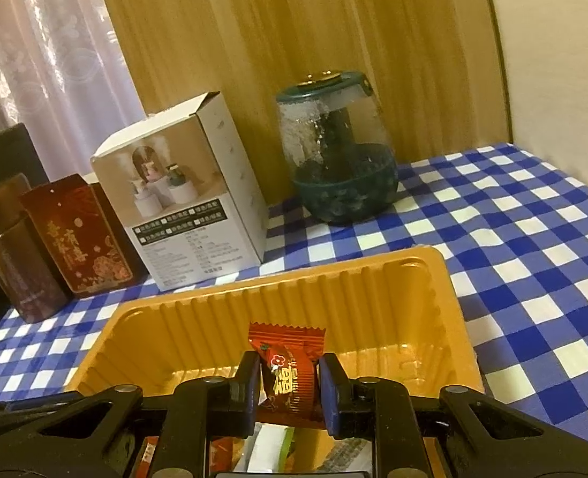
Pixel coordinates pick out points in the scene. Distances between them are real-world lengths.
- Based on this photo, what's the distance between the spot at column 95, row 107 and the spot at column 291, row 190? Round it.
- That's roughly 109 centimeters.
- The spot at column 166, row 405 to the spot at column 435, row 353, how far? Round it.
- I get 18 centimeters.
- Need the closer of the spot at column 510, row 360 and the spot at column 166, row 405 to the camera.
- Should be the spot at column 166, row 405.
